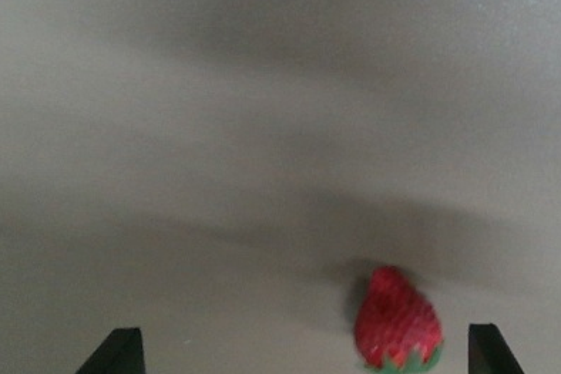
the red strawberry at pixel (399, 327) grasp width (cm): 3
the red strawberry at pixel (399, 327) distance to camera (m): 0.19
